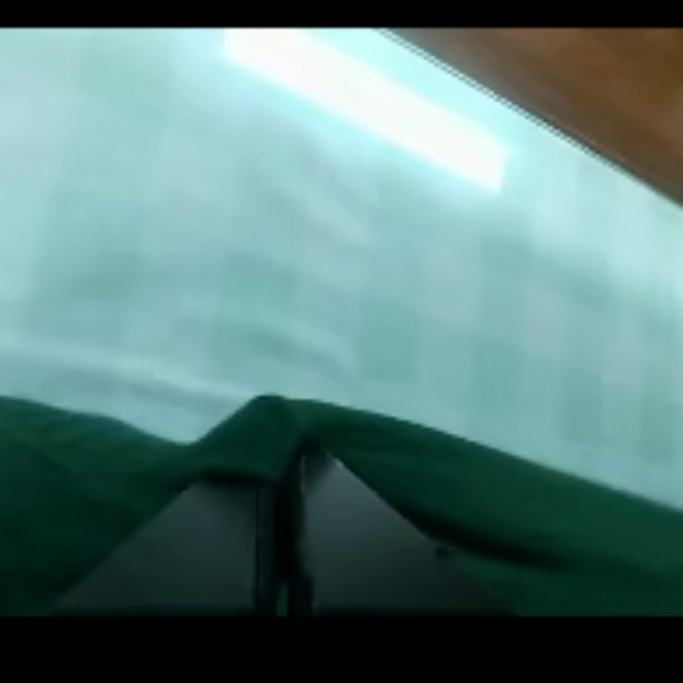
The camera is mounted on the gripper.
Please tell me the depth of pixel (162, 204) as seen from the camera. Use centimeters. 33.7 cm.
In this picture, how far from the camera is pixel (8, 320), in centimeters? 29.3 cm.
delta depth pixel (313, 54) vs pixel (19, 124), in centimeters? 9.0 cm.
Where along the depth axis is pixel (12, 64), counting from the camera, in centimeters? 30.3 cm.
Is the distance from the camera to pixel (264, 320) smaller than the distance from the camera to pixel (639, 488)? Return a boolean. True
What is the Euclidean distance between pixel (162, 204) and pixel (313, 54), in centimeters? 11.4 cm.
